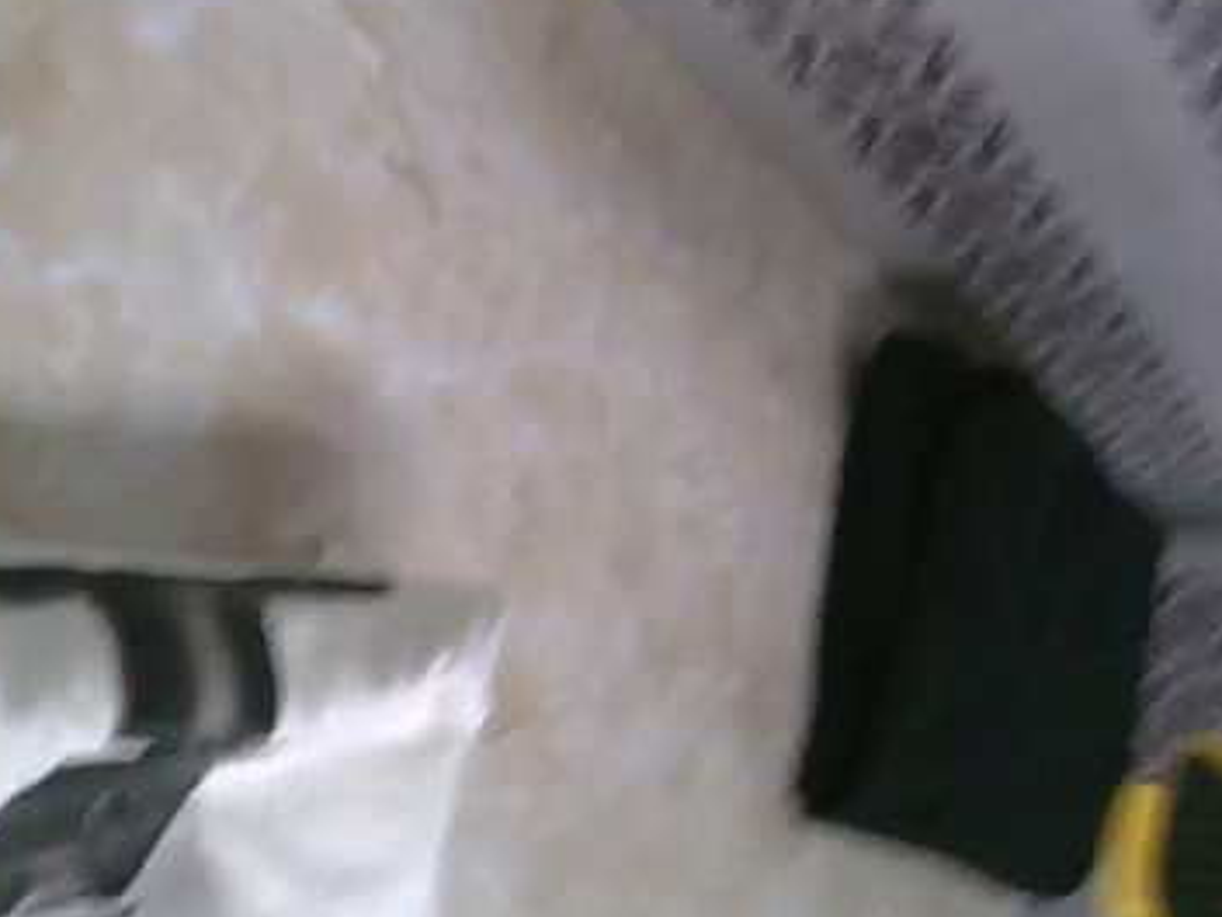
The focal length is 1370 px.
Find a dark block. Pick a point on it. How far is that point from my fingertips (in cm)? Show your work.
Where the fingertips would meet: pixel (554, 795), depth ≈ 9.4 cm
Dark block: pixel (984, 616), depth ≈ 60.7 cm
Forward = object depth - fingertip depth = 60.7 - 9.4 = 51.3 cm
Right of the fingertips ≈ 19.6 cm
Down from the fingertips ≈ 10.8 cm
Distance = √(forward² + right² + down²) = √(51.3² + 19.6² + 10.8²) = 56.0 cm
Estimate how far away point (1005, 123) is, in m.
0.523
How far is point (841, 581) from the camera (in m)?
0.599
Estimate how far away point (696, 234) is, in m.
0.535
